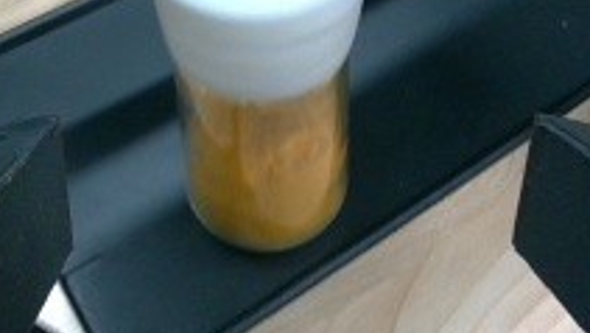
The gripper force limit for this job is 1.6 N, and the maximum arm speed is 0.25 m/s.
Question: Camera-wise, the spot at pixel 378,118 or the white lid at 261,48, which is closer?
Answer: Pretty sure it's the white lid at 261,48.

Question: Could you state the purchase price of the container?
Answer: The price of the container cannot be determined from the photo.

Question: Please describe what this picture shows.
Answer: A clear container with a white lid and orange-yellow contents stands on a dark surface with pale wood visible beside it, between two dark gripper fingers.

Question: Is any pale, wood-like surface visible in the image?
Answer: Yes, it is.

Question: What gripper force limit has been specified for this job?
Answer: 1.6 N

